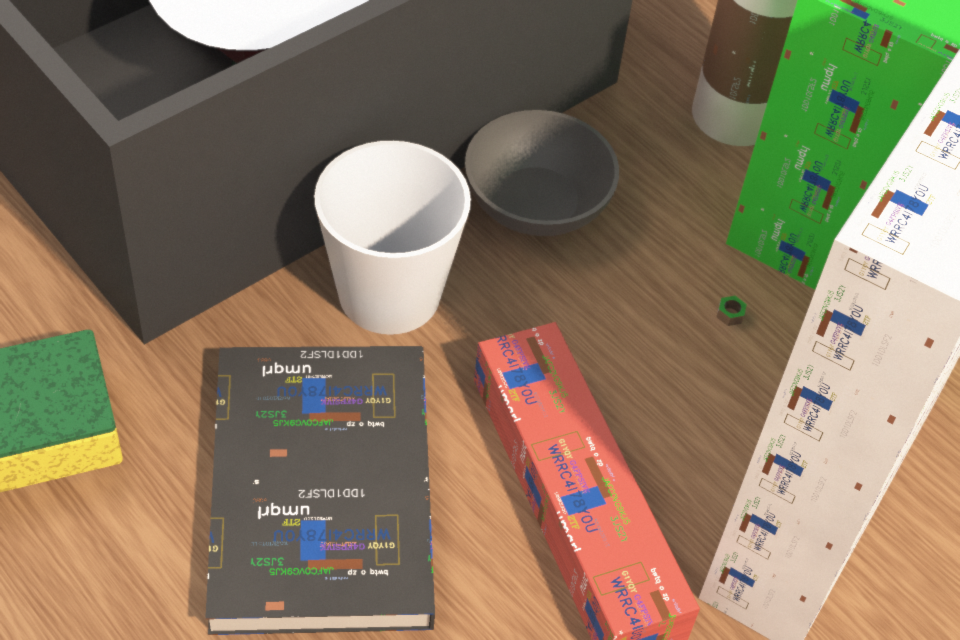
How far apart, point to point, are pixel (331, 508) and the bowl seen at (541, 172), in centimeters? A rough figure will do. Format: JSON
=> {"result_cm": 29}
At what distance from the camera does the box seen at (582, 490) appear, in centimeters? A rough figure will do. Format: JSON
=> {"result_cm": 85}
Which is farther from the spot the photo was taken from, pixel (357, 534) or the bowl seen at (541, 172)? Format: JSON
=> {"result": "bowl seen at (541, 172)"}
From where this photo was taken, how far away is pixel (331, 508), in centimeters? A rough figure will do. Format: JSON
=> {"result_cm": 86}
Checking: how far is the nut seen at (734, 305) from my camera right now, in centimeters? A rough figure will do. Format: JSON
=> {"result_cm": 98}
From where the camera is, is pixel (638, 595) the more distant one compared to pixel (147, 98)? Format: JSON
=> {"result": false}
